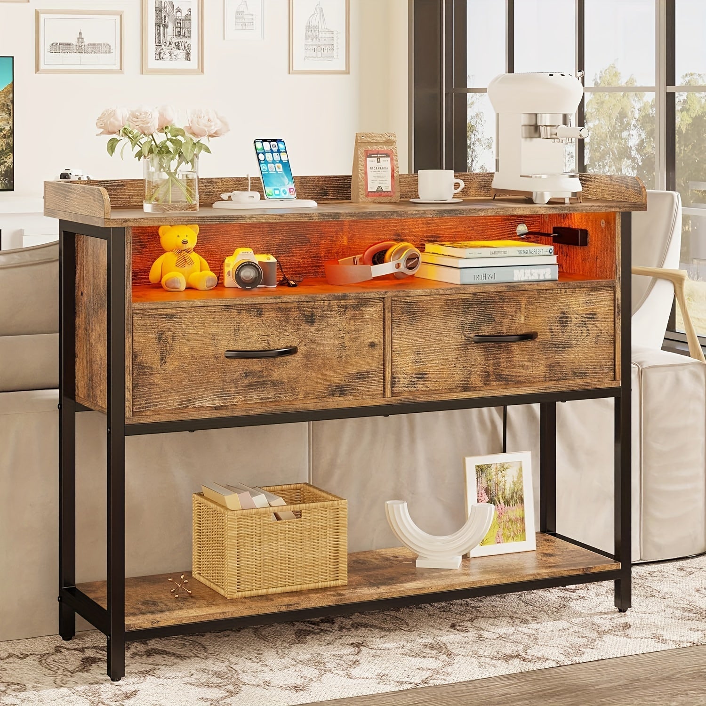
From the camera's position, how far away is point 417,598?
15.1 ft

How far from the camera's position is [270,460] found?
4.89 meters

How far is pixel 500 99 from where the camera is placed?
16.6 feet

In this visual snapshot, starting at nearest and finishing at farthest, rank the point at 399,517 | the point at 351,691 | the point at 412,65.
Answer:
the point at 351,691 → the point at 399,517 → the point at 412,65

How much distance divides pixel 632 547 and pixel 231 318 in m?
1.89

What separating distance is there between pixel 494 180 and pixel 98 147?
6.30 meters

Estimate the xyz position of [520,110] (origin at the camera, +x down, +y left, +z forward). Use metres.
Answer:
(-0.60, -0.42, 5.01)

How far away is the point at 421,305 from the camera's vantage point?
443 cm

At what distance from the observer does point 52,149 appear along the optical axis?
11042 mm

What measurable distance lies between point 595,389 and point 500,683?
3.20 meters

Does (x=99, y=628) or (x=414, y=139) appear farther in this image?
(x=414, y=139)

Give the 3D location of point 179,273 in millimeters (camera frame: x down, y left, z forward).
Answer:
(-176, 382, 4427)

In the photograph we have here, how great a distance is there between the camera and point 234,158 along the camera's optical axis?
11589mm

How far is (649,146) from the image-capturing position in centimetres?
881

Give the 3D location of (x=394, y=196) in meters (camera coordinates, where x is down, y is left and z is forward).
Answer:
(-0.39, -0.10, 4.97)

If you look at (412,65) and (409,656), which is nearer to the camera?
(409,656)

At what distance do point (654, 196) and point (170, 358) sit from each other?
3.29m

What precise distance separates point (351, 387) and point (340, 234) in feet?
2.41

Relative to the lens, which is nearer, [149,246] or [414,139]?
[149,246]

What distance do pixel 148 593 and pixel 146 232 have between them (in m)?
0.83

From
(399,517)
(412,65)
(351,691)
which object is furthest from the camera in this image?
(412,65)

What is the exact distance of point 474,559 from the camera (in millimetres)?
5073

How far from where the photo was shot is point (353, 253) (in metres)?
5.01
